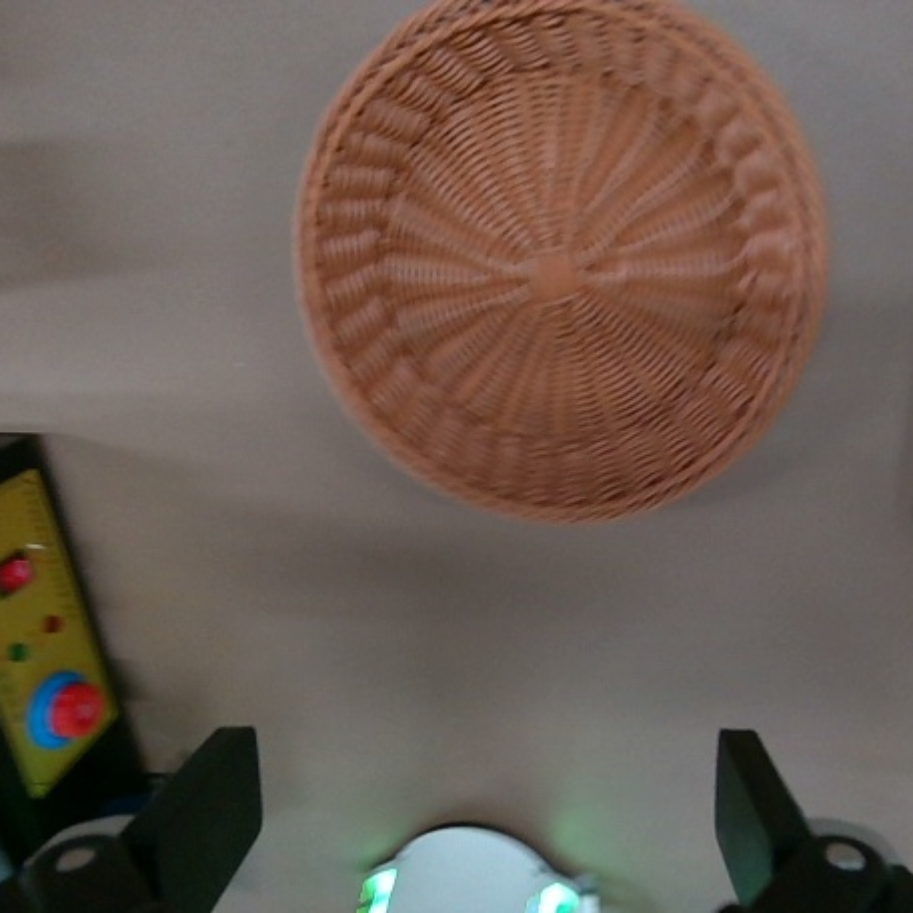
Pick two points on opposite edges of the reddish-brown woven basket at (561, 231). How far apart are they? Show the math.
True size ≈ 28.7 cm
Opposite edges: (299, 260), (825, 260)
Apparent size = 825 − 299 = 526 px
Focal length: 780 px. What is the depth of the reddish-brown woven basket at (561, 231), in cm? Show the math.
Depth = focal length × true size ÷ apparent size = 780 × 28.7 ÷ 526 = 42.6 cm
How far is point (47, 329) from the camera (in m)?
0.537
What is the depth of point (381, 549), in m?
0.577
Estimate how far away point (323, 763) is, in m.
0.675
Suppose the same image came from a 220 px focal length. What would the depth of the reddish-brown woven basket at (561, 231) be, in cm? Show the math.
Depth = focal length × true size ÷ apparent size = 220 × 28.7 ÷ 526 = 12.0 cm
